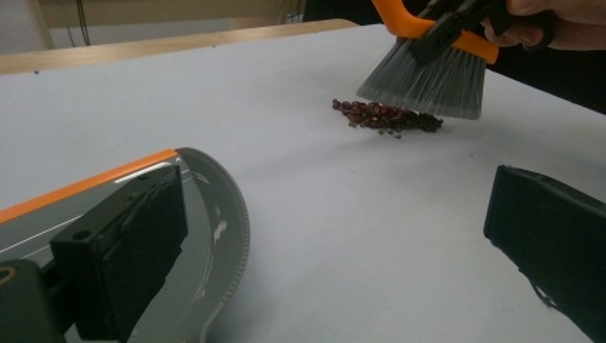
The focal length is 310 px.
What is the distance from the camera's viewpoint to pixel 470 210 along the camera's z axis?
0.25 m

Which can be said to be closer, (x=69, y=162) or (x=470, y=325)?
(x=470, y=325)

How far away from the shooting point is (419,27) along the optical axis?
0.837 ft

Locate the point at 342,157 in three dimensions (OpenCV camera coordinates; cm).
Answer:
(3.5, -1.2, 28.1)

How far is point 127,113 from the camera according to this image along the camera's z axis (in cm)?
28.2

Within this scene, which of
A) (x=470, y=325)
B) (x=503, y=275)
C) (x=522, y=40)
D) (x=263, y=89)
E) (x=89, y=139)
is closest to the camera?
(x=470, y=325)

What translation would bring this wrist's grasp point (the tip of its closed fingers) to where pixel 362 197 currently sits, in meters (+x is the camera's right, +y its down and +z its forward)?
(0.037, 0.019, 0.134)

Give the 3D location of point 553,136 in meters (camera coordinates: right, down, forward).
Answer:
(0.312, -0.044, 0.383)

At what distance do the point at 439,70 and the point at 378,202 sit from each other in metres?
0.14

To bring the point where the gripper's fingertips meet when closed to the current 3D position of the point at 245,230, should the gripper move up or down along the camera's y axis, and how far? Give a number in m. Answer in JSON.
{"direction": "down", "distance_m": 0.030}

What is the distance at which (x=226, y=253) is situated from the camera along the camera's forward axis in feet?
0.56

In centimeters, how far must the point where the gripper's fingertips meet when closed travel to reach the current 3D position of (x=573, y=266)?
6.9

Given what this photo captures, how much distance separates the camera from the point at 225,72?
37.7 centimetres

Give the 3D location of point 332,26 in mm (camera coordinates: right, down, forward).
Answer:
(60, -300, 638)

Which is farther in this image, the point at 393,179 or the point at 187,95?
the point at 187,95

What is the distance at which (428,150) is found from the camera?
0.31m

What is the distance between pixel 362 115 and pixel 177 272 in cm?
24.6

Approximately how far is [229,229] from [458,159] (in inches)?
9.48

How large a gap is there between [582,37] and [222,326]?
378 mm

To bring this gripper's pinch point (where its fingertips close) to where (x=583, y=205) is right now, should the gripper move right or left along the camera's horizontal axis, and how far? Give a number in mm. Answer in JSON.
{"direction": "right", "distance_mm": 50}

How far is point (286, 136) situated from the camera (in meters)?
0.29

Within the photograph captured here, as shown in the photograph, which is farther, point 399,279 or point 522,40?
point 522,40

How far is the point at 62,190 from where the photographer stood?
19.8cm

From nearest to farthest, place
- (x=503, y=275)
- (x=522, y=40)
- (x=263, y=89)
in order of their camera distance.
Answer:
1. (x=503, y=275)
2. (x=522, y=40)
3. (x=263, y=89)

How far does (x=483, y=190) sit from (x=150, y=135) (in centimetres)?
29.7

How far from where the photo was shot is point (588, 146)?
37.8 cm

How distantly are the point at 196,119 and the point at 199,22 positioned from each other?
1.46 m
